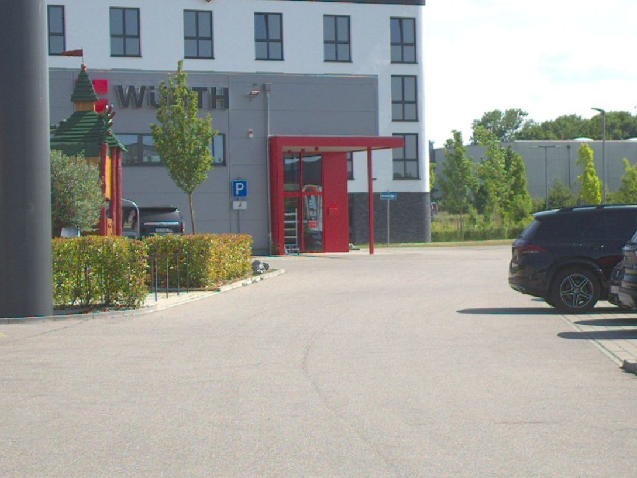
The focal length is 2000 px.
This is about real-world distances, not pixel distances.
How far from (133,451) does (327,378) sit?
6.82 meters

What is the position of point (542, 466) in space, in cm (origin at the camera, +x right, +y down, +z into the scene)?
(148, 149, 1323)

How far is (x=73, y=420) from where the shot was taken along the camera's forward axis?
16283mm

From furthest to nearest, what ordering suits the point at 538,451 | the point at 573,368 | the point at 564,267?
the point at 564,267 > the point at 573,368 > the point at 538,451

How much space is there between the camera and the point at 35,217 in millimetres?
31161

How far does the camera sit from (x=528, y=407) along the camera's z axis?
685 inches

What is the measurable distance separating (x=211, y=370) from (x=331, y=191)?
190 feet

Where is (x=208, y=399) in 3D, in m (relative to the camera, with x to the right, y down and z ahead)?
(-1.00, 1.45, 18.15)

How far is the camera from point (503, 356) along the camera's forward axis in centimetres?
2376

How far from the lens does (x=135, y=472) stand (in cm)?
1289

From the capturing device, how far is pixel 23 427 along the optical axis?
51.8 feet

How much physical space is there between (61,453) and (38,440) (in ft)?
2.81

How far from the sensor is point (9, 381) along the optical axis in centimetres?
2015

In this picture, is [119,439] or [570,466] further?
[119,439]

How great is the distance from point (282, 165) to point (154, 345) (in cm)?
4885

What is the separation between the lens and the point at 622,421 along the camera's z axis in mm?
16133

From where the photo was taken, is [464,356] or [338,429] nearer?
[338,429]

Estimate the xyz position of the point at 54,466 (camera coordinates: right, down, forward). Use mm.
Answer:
(-1746, 1494, 13202)

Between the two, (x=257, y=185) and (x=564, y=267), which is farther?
(x=257, y=185)

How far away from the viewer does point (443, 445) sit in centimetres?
1446

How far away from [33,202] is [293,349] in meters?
7.84

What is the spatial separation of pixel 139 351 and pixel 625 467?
39.3ft

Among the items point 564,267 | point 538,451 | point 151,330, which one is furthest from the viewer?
point 564,267
